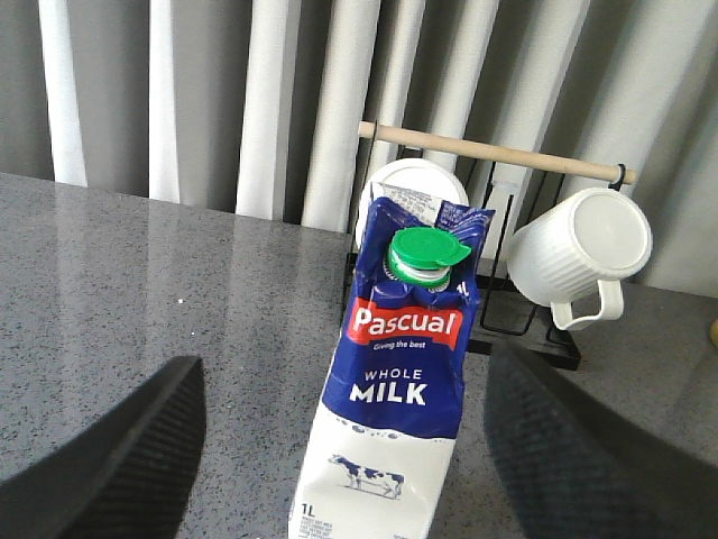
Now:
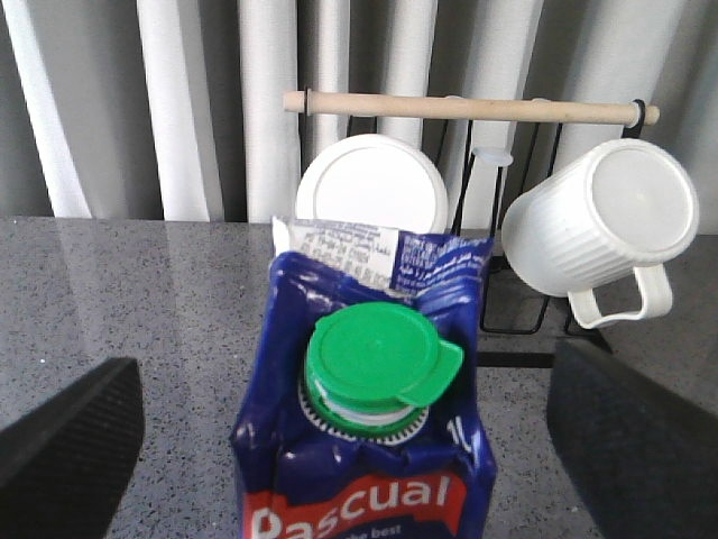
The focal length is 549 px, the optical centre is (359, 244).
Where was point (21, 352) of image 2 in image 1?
[132, 287]
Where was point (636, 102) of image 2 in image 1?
[619, 166]
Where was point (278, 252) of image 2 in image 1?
[375, 198]
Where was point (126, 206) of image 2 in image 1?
[206, 198]
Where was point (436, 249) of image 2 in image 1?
[462, 213]
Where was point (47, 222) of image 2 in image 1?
[145, 201]
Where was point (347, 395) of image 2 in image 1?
[410, 257]
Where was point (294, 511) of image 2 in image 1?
[378, 311]
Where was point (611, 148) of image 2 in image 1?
[593, 192]
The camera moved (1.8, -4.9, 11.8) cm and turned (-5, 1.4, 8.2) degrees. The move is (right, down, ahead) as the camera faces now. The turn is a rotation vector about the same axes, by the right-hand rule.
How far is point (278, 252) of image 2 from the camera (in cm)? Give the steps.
In image 1: (375, 198)
Lens distortion: small
Without the rotation = (375, 198) rotated by (5, -1.4, -8.2) degrees = (351, 149)
Shift in y = 149 - 252 = -103 px
Pixels from centre = 149 - 244 = -95 px
Depth = (focal length * move down - pixels from centre * move ahead) / shift = (549 * (-4.9) - (-95) * 11.8) / (-103) = (-2690.1 - (-1121)) / (-103) = -1569.1 / (-103) = 15.2 cm
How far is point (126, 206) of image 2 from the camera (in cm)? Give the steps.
In image 1: (206, 198)
Lens distortion: small
Without the rotation = (206, 198) rotated by (5, -1.4, -8.2) degrees = (181, 173)
Shift in x = 181 - 126 = 55 px
Pixels from centre = 181 - 359 = -178 px
Depth = (focal length * move right - pixels from centre * move ahead) / shift = (549 * 1.8 - (-178) * 11.8) / 55 = (988.2 - (-2100.4)) / 55 = 3088.6 / 55 = 56.2 cm
